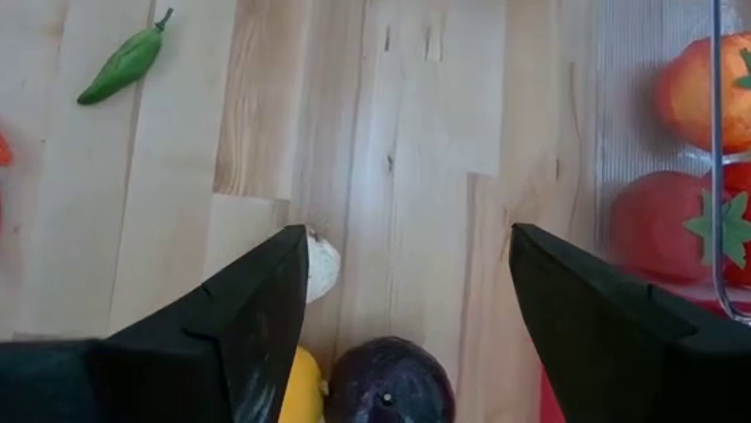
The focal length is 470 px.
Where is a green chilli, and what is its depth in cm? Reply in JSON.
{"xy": [125, 58], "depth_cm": 24.7}
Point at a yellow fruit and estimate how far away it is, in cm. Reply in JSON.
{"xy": [301, 387], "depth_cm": 22.3}
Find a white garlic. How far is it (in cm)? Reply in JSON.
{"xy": [320, 264], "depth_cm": 23.3}
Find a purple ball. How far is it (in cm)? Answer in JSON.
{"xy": [390, 382], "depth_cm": 22.4}
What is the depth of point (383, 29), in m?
0.29
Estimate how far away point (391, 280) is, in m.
0.28
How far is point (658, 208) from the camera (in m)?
0.27
